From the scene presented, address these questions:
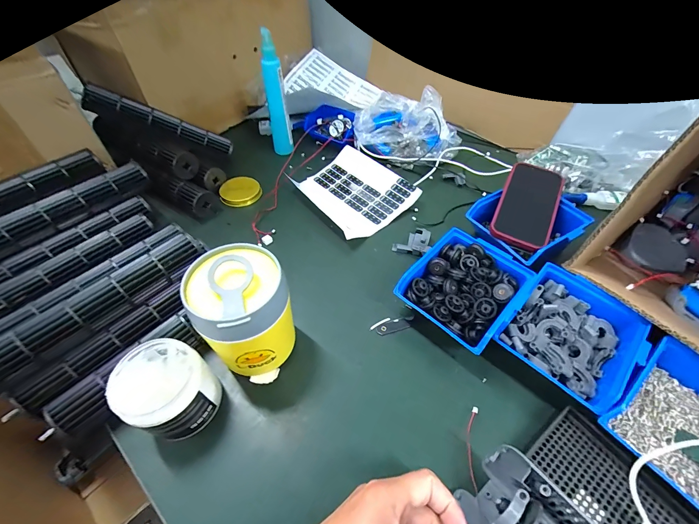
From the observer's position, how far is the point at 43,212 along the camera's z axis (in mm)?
418

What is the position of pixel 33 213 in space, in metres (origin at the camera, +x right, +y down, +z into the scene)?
(-0.425, -0.065, 0.417)

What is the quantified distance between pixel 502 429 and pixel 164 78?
74.4 cm

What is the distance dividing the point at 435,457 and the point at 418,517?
0.076m

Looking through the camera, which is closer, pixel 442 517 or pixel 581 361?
pixel 442 517

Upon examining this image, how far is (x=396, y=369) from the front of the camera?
366 mm

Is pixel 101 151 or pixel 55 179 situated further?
pixel 101 151

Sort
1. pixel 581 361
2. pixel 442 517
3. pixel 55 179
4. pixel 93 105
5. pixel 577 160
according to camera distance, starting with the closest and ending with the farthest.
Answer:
pixel 442 517, pixel 581 361, pixel 55 179, pixel 93 105, pixel 577 160

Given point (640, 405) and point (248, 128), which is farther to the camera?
point (248, 128)

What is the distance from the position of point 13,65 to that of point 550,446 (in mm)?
693

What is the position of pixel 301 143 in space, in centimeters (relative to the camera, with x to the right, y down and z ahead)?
(-10.1, -25.0, 65.3)

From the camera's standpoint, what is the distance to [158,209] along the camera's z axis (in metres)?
0.501

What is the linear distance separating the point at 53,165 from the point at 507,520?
68.9cm

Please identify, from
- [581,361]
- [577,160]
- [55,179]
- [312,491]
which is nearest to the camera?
[312,491]

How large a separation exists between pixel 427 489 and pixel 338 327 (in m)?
0.191

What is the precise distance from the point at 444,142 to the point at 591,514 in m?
0.577

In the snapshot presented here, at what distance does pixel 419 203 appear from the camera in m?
0.552

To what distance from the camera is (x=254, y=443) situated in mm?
315

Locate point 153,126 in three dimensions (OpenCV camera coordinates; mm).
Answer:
(-345, -238, 545)

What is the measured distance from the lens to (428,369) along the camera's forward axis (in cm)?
36.5

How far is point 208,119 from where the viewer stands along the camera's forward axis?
2.140 ft

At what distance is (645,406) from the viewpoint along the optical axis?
321 mm

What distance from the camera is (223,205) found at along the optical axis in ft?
1.783
